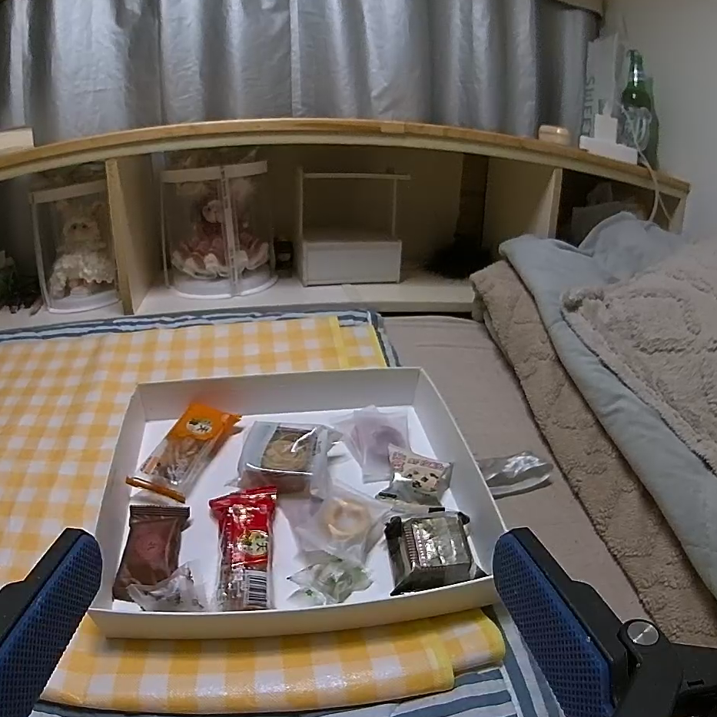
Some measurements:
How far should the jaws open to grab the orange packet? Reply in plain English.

Approximately 4.8 cm.

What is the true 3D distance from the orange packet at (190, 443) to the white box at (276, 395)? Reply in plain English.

They're about 11.2 cm apart.

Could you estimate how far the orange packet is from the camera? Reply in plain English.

The orange packet sits about 44.1 cm away.

